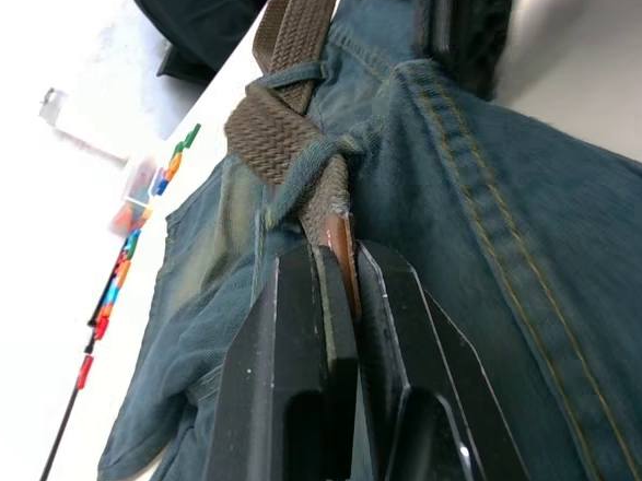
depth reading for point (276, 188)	0.138 m.
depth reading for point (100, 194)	0.739 m.
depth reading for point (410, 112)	0.123 m.
